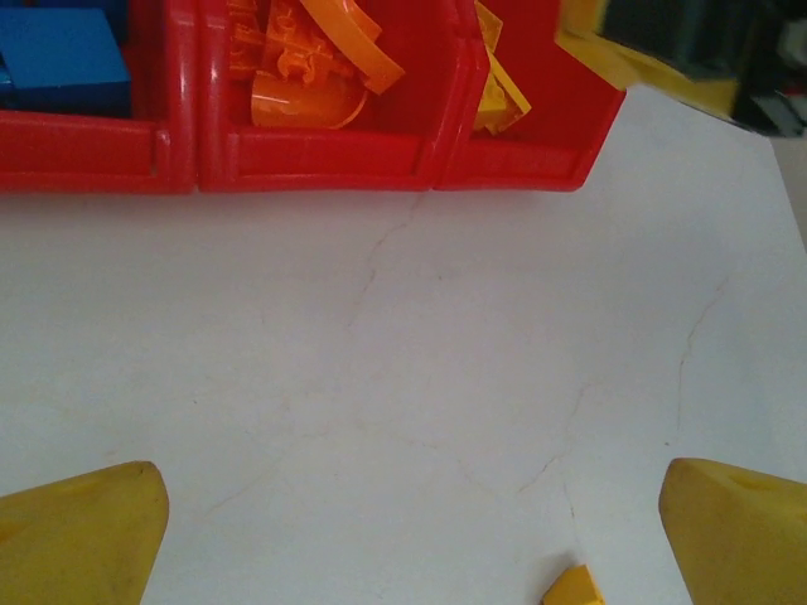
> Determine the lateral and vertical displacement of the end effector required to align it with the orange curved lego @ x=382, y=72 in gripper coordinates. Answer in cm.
left by 1.4; up by 6.8
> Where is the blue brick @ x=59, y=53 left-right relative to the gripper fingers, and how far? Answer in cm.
left by 13.2
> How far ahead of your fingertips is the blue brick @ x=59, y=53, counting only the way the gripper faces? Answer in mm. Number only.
136
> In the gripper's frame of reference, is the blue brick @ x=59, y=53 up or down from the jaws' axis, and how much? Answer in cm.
up by 7.6
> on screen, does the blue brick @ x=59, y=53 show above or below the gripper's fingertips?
above
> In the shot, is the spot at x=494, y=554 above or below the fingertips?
below
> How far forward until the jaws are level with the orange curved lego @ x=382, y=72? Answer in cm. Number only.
20.3
